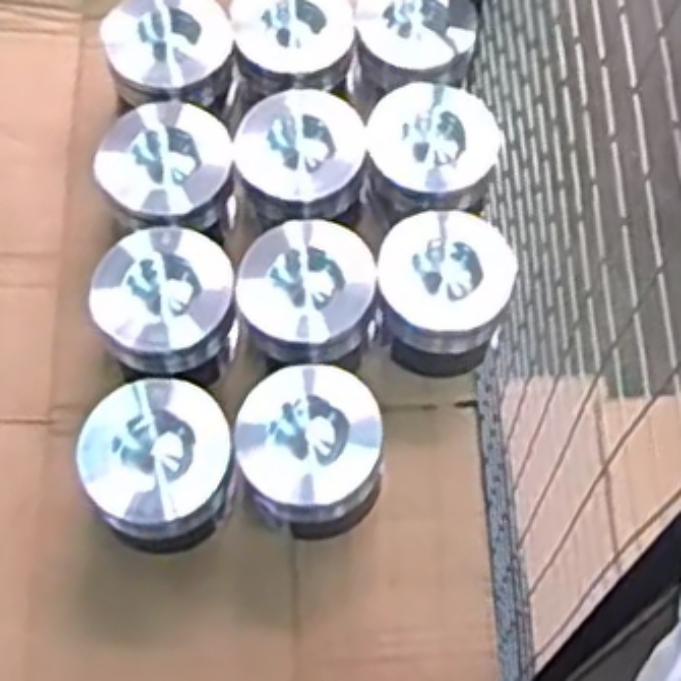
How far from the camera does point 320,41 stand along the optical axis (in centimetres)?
110.1

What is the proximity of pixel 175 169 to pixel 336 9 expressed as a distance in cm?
22.5

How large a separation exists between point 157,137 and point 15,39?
247 millimetres

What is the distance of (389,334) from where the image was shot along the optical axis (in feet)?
3.34

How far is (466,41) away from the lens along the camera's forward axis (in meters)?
1.08

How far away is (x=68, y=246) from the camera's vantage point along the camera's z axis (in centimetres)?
109.4

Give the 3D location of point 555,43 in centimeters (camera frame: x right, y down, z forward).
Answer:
(19.4, -26.8, 102.3)

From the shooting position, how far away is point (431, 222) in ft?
3.27

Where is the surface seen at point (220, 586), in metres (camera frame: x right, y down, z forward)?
(-0.095, 0.197, 0.964)

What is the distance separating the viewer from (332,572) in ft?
3.16

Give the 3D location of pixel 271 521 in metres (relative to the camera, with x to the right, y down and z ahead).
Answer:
(-0.054, 0.144, 0.953)

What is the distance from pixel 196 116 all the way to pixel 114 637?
0.49 m

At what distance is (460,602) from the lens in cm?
95.2

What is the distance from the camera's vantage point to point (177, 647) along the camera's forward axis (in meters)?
0.95

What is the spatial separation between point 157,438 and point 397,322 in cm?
21.8

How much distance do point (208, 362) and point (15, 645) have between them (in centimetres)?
26.4

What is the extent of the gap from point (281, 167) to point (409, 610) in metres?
0.40

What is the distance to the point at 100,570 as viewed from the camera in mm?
972
